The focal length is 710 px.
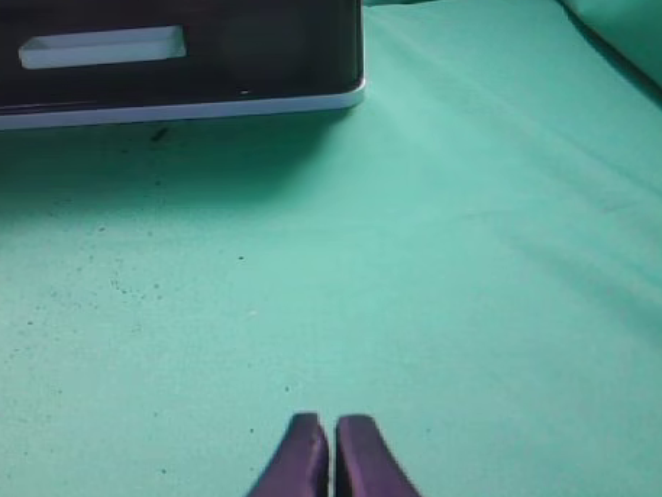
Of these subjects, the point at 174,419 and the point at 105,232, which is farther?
the point at 105,232

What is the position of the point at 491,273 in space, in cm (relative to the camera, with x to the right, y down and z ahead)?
(7.8, 1.2, 34.7)

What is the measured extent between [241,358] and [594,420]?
14.8 cm

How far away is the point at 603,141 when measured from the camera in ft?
1.434

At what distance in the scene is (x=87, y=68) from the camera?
480 mm

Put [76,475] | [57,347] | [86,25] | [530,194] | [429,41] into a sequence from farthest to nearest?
[429,41], [86,25], [530,194], [57,347], [76,475]

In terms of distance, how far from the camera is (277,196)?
414 millimetres

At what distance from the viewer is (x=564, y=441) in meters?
0.269

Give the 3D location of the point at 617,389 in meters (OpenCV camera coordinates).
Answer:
(0.115, 0.056, 0.286)

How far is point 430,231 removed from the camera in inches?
14.81

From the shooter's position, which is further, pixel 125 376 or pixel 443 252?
pixel 443 252

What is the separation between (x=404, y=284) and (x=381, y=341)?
4.0 cm

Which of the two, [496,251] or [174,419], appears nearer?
[174,419]

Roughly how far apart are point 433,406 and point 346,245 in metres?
0.113

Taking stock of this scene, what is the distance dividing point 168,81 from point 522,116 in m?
0.238

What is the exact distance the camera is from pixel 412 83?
0.521 metres

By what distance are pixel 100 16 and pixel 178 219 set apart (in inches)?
6.20

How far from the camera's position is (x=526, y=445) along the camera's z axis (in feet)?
0.883

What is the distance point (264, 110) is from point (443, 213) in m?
0.168

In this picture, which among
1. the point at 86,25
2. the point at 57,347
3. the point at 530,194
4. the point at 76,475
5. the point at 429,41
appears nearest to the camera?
the point at 76,475

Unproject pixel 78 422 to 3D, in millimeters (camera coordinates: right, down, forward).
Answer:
(-104, 72, 294)

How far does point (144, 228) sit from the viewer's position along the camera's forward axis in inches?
15.71

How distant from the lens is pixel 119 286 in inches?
14.21
